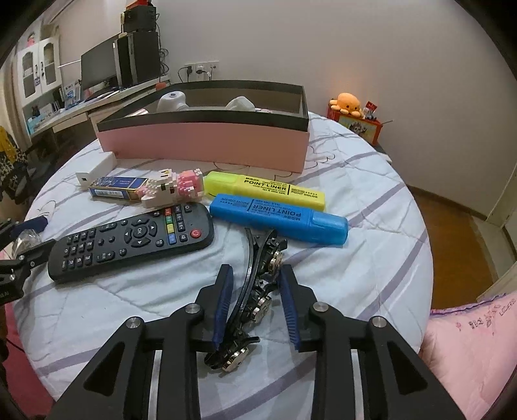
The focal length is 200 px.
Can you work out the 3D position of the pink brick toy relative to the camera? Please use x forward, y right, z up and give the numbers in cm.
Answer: [14.3, -6.4, 2.5]
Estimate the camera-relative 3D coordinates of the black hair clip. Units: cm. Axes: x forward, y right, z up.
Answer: [10.6, 0.2, -3.9]
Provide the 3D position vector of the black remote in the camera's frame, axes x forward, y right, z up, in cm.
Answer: [12.1, -8.5, -1.3]
